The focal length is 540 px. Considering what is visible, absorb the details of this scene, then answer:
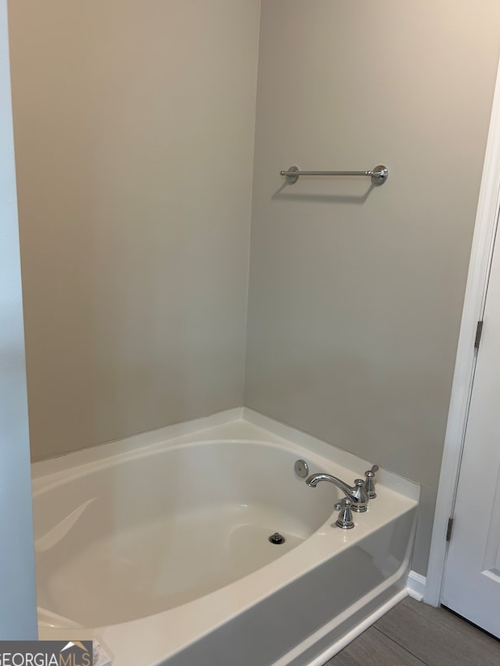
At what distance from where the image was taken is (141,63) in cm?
195

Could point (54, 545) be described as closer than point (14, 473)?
No

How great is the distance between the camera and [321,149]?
2135 millimetres

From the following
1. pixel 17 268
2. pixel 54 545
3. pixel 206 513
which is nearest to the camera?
pixel 17 268

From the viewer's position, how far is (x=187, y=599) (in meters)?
1.87

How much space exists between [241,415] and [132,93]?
1.52 metres

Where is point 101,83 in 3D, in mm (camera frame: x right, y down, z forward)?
(-518, -869, 1870)

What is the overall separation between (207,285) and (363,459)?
983mm

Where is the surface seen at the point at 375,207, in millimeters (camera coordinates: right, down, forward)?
(460, -460, 1978)

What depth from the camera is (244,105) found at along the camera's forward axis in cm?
232

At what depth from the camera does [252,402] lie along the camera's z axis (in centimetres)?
262

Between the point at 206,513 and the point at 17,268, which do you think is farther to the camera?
the point at 206,513

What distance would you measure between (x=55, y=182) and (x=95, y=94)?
34 cm

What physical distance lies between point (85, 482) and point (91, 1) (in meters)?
1.70

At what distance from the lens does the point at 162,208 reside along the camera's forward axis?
6.99ft

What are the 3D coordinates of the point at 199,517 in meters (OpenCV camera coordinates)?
(-0.22, 0.80, 2.35)

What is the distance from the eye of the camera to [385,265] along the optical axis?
1.98 m

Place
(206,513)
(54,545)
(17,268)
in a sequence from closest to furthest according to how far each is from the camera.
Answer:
(17,268) < (54,545) < (206,513)

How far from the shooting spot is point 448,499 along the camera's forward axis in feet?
6.25

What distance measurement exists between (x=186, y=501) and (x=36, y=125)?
1.59 metres

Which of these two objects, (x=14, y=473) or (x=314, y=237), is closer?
(x=14, y=473)

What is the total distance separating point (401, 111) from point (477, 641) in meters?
1.82

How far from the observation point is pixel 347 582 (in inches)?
70.2
